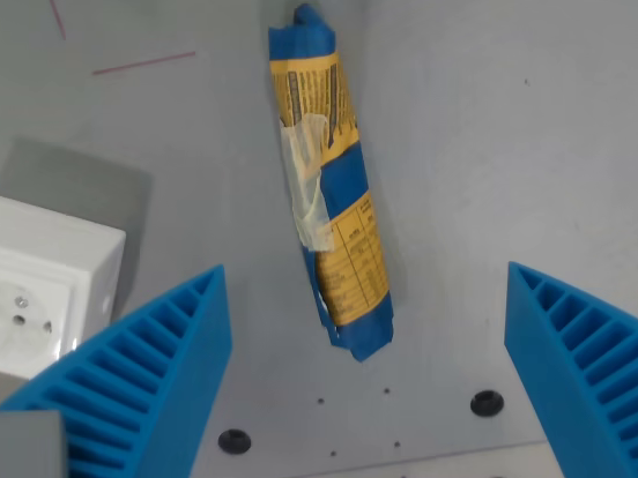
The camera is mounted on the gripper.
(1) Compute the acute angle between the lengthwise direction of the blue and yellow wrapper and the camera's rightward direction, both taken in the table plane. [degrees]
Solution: 77
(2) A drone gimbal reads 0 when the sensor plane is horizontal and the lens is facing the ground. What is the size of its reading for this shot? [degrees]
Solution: 22
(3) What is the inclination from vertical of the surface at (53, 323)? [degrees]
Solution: 70
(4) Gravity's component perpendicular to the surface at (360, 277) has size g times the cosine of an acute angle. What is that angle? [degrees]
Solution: 41
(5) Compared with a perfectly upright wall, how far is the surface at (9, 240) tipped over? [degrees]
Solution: 3
